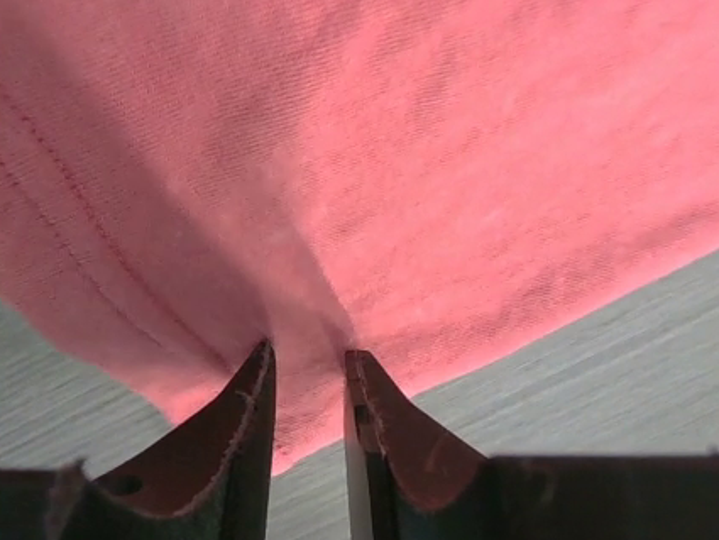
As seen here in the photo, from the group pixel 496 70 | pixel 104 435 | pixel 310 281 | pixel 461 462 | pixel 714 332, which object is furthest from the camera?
pixel 714 332

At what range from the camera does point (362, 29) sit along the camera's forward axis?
3.93 inches

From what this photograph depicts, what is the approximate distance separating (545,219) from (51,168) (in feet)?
0.330

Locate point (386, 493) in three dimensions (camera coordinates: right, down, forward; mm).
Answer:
(3, 23, 67)

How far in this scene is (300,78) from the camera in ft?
0.335

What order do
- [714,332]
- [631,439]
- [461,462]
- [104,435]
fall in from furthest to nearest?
[631,439] → [714,332] → [104,435] → [461,462]

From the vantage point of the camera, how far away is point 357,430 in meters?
0.095

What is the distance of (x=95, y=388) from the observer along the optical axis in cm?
14.4

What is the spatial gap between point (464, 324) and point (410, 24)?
8.2cm

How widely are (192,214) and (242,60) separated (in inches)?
1.17

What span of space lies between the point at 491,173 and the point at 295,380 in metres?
0.067

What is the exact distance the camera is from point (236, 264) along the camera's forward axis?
0.126 m

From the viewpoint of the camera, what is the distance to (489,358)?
6.91 inches

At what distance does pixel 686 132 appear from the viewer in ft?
0.461

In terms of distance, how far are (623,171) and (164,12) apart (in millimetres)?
100

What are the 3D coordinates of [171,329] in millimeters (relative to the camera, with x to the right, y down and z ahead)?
(-38, 12, 131)

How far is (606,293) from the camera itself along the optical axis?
0.172 m

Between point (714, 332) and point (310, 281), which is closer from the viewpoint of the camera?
point (310, 281)

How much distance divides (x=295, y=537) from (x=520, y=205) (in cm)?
15.2

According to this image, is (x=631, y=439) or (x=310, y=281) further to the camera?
(x=631, y=439)

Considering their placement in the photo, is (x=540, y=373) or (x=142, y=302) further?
(x=540, y=373)

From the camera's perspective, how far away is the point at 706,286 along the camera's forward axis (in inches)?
7.74

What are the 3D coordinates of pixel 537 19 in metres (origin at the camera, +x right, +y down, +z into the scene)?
(0.029, -0.041, 0.110)
